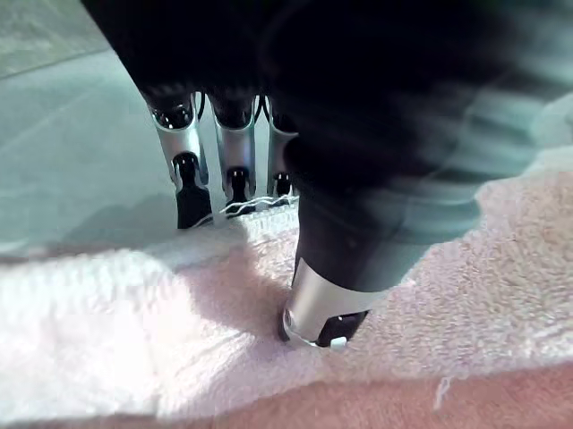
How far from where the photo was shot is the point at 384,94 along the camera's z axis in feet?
0.17

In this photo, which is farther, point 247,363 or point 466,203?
point 247,363

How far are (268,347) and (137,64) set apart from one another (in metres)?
0.11

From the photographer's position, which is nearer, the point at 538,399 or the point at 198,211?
the point at 538,399

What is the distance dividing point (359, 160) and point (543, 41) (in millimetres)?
33

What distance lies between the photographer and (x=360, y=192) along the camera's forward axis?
61 mm

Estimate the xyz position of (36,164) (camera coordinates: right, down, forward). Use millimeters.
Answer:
(-153, -34, 158)

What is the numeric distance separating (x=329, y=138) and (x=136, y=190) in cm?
13.5

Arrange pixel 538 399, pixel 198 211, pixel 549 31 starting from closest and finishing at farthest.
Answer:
1. pixel 549 31
2. pixel 538 399
3. pixel 198 211

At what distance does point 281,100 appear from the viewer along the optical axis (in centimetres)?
6.3

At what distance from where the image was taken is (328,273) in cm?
7.4

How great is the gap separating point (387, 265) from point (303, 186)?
0.03 meters

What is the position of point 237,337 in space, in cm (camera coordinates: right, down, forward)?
(-2.3, 4.6, 10.7)

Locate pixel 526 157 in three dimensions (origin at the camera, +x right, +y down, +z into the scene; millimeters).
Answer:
(51, -14, 59)

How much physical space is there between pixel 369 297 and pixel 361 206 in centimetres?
2.7

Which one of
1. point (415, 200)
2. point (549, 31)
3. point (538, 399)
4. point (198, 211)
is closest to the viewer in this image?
point (549, 31)

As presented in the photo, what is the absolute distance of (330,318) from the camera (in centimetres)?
7.8

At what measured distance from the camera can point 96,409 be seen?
95 millimetres

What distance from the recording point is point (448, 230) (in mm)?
67

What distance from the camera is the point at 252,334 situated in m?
0.11

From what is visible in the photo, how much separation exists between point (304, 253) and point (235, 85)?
5.2 centimetres

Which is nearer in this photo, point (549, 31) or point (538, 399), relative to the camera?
point (549, 31)

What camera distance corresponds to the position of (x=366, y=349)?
10.8cm
